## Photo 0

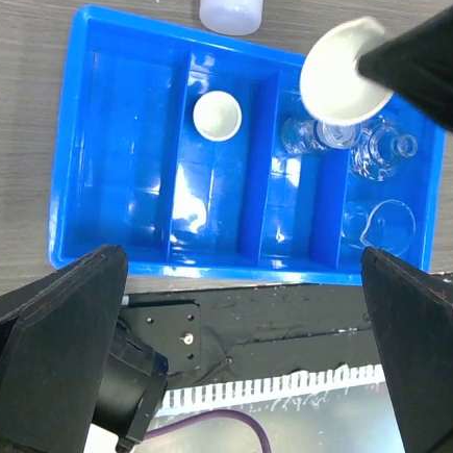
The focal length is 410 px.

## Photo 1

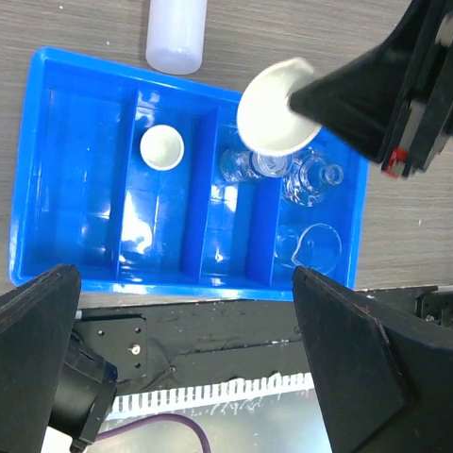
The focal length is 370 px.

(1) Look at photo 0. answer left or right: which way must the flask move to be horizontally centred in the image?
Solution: left
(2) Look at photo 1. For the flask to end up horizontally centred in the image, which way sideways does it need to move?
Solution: left
